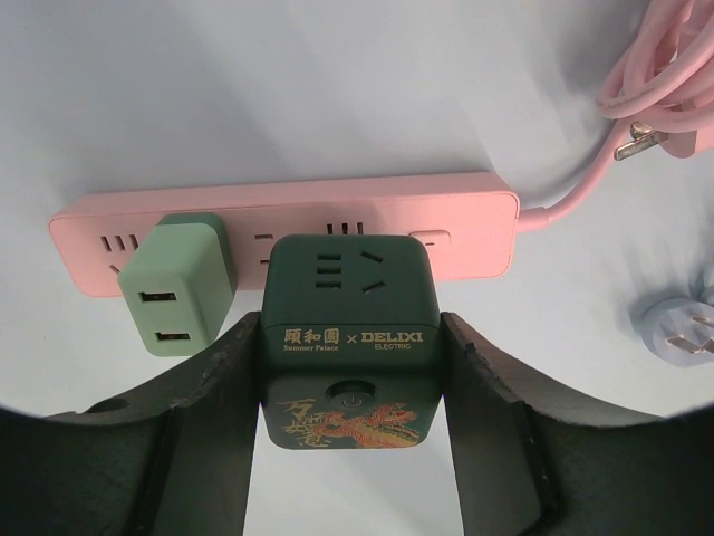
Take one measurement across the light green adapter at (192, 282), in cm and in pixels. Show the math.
Physical size ≈ 4.9 cm
Edges: (125, 298), (234, 273)
Size in pixels = sqrt((234 - 125)^2 + (298 - 273)^2) = 112 px
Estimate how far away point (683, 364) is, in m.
0.240
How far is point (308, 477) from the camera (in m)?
0.334
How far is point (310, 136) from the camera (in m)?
0.196
